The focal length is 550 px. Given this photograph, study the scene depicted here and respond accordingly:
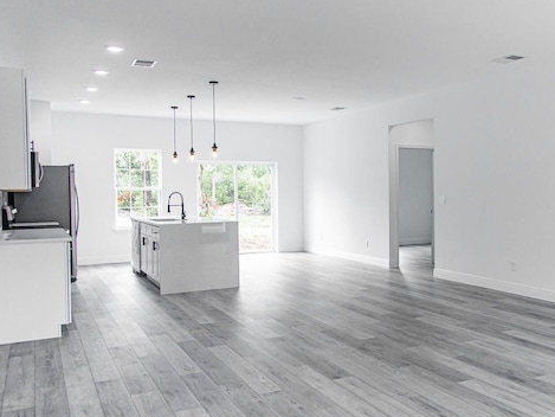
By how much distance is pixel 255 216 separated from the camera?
11269 mm

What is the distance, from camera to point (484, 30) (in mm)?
4619

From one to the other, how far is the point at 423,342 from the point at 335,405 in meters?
1.44

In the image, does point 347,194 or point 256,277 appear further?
point 347,194

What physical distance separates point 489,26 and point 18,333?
4651 mm

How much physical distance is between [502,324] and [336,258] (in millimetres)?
5144

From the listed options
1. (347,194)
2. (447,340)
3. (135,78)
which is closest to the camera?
(447,340)

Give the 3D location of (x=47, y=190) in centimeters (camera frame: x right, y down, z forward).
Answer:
(-312, -25, 781)

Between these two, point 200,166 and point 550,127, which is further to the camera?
point 200,166

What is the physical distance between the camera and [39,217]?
7766 millimetres

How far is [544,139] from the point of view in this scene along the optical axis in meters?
5.78

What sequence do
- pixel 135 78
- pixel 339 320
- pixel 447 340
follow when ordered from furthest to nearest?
1. pixel 135 78
2. pixel 339 320
3. pixel 447 340

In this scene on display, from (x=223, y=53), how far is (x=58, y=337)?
118 inches

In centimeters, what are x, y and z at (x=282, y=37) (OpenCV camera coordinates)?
(4, -151, 491)

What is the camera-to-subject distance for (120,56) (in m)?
5.66

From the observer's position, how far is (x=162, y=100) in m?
8.21

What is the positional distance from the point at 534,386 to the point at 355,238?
6269mm

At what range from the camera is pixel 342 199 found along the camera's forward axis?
9.92 m

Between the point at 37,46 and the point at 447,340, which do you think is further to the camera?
the point at 37,46

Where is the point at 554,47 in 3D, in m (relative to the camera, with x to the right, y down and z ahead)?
(2.66, -1.54, 5.17)

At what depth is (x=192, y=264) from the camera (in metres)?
6.89

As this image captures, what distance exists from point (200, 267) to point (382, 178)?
11.1 feet

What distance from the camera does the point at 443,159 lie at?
24.0ft
